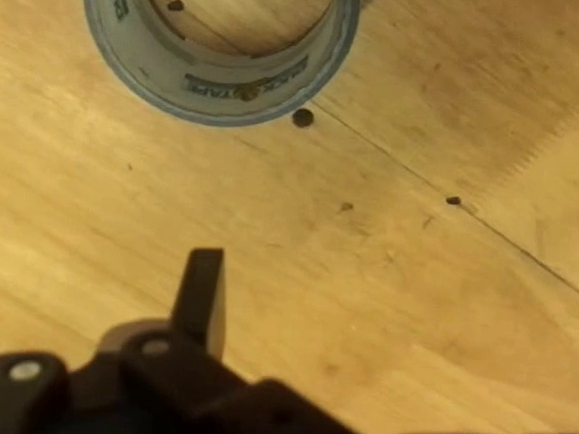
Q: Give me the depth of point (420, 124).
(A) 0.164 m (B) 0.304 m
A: B
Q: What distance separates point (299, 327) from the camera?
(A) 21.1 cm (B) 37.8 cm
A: B
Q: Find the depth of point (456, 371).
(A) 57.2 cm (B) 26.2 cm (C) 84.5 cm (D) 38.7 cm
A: D
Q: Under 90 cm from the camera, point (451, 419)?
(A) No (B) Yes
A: B
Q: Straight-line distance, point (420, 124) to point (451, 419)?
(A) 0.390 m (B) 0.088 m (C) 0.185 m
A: C
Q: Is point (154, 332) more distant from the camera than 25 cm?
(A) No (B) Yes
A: A
